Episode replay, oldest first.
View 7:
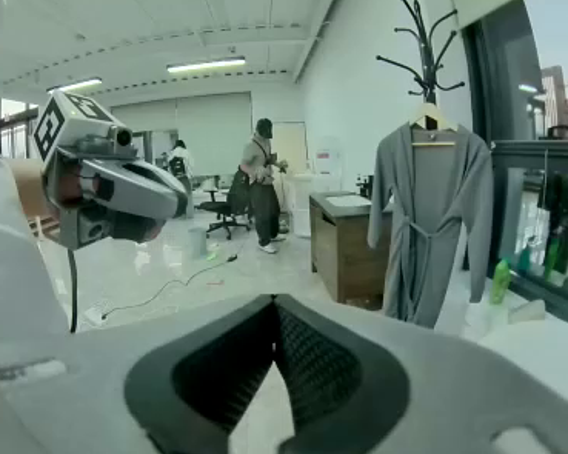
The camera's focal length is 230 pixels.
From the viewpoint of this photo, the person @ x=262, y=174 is 245 cm away.
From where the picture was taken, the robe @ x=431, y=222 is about 79 cm away.
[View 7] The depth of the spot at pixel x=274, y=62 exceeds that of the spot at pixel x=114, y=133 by 339 cm.
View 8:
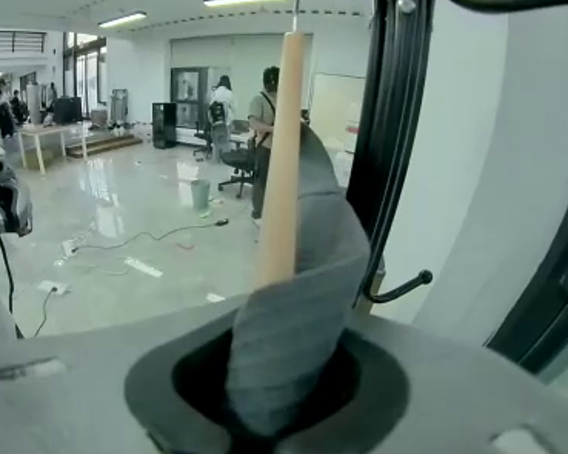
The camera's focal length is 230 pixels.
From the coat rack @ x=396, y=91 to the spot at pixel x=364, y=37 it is 423 cm.
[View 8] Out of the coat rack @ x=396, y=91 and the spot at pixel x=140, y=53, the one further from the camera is the spot at pixel x=140, y=53.
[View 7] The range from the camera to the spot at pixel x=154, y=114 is 405 cm.
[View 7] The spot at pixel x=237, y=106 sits 413 cm from the camera.
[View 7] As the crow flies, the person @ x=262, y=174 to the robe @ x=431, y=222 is 191 cm.
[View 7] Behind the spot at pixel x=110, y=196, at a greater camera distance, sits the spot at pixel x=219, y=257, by 241 cm.
